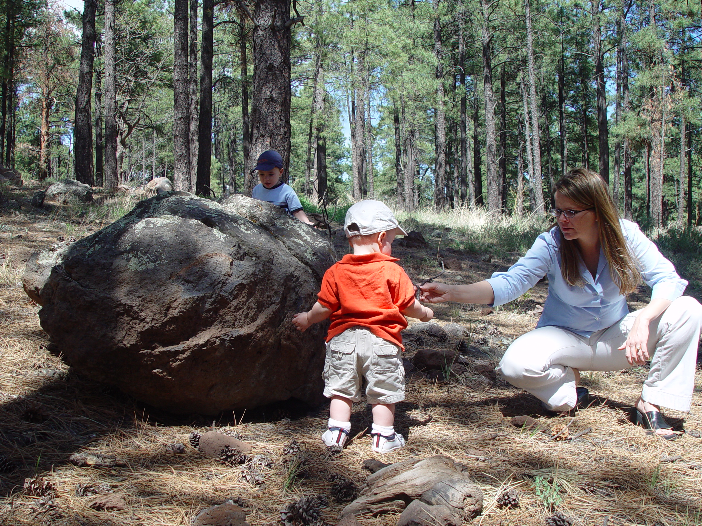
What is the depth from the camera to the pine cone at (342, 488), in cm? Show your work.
Edge pixels: (341, 475), (341, 502)
Actual size across the view ≈ 11.8 cm
Size in the image = 502 - 475 = 27 px
Focal length ≈ 470 px
Depth = focal length × actual size / size in the image = 470 × 11.8 / 27 = 205.4 cm
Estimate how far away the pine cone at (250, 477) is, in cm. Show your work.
Edge pixels: (240, 473), (264, 481)
Actual size across the view ≈ 11.4 cm
Size in the image = √((264 - 240)² + (481 - 473)²) = 25 px
Depth = focal length × actual size / size in the image = 470 × 11.4 / 25 = 214.3 cm
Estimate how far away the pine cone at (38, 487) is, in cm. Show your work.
Edge pixels: (24, 489), (56, 489)
Actual size across the view ≈ 12.7 cm
Size in the image = 56 - 24 = 32 px
Depth = focal length × actual size / size in the image = 470 × 12.7 / 32 = 186.5 cm
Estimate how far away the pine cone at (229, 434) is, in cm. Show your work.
Edge pixels: (219, 429), (242, 438)
Actual size across the view ≈ 13.4 cm
Size in the image = √((242 - 219)² + (438 - 429)²) = 25 px
Depth = focal length × actual size / size in the image = 470 × 13.4 / 25 = 251.9 cm
